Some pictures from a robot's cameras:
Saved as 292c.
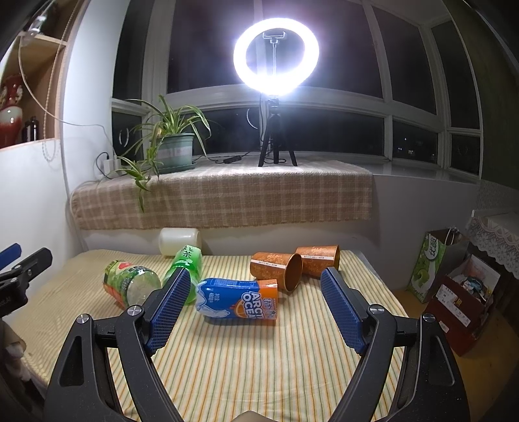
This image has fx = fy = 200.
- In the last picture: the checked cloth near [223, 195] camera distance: 0.453 m
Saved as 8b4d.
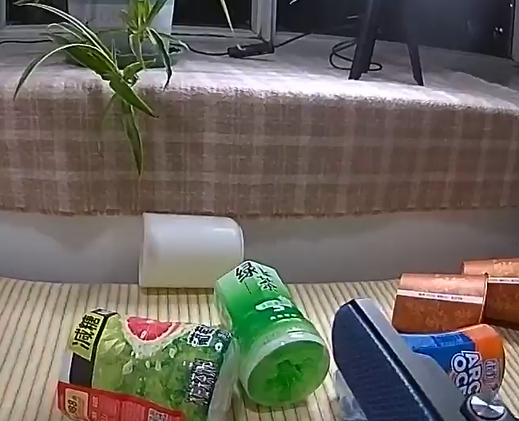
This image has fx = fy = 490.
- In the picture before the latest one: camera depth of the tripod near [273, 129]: 0.503 m
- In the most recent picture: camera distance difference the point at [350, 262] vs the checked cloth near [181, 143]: 0.096 m
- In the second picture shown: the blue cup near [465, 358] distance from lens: 0.322 m
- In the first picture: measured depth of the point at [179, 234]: 0.442 m
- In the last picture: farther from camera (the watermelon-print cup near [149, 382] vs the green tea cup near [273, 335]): The green tea cup
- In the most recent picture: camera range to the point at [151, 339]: 0.273 m
